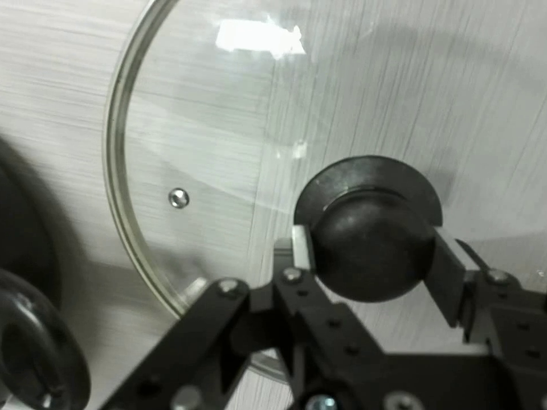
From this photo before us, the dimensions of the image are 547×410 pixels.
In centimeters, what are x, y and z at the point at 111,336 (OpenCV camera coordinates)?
(-13.0, 10.6, 34.2)

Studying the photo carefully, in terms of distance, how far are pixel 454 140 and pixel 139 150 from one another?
0.611 ft

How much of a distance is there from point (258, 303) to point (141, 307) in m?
0.229

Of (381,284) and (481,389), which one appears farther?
(381,284)

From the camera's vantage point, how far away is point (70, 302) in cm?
33.2

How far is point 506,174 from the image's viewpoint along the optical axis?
0.752 ft

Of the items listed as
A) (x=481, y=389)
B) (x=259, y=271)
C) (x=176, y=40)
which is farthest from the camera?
(x=259, y=271)

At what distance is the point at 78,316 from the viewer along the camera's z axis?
33.8 cm

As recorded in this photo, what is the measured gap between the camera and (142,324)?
1.082 ft

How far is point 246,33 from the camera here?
0.727 ft

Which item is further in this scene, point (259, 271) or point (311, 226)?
point (259, 271)

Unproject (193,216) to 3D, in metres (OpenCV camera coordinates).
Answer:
(-0.052, 0.007, 0.277)

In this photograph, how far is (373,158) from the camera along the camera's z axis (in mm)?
169

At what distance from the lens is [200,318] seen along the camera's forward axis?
10.5 centimetres

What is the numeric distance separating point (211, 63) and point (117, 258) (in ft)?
0.517

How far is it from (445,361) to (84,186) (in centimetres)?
25.5

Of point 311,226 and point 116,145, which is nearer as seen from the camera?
point 311,226

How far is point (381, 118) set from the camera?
8.98 inches

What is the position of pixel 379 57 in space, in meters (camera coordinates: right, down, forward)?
(0.055, -0.077, 0.215)

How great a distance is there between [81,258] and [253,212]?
13.8cm

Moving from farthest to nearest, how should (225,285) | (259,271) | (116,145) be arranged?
(259,271), (116,145), (225,285)

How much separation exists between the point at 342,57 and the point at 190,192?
12.3 cm

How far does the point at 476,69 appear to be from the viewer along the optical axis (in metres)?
0.209
